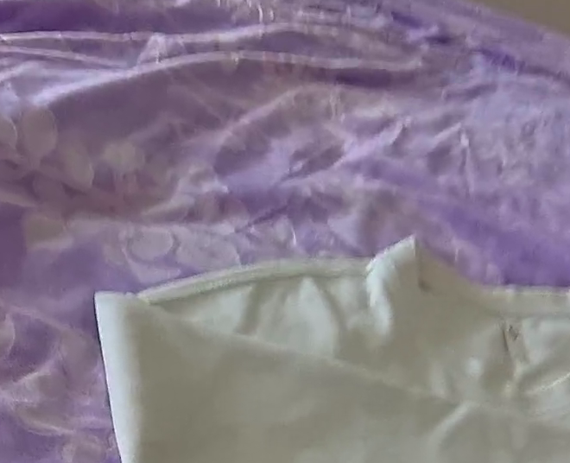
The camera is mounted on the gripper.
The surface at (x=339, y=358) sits 34.4 cm from the camera.
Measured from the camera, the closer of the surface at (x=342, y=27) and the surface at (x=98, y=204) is the surface at (x=98, y=204).
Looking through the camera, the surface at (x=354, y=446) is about 30.8 cm away.
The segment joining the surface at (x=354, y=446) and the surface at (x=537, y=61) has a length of 84.1 cm.
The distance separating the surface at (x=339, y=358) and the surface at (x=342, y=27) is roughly 51.8 cm.
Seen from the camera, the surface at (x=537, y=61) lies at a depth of 95.8 cm.
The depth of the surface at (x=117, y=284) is 34.9 cm.
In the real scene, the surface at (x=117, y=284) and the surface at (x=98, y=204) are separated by 6.7 cm, point to point.
